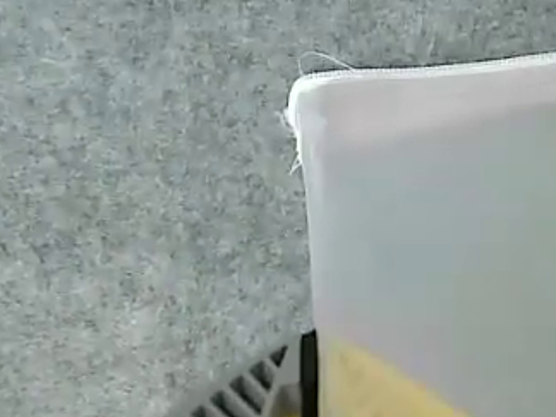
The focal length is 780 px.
depth of pixel (78, 405): 27.6 cm
depth gap pixel (96, 247) vs the pouch at (543, 261): 8.2 cm
pixel (316, 386) camera distance: 10.7 cm
pixel (86, 129) z distance from camera: 26.6 cm
depth reading for pixel (19, 175): 27.0 cm
distance camera to pixel (9, 304): 27.5 cm
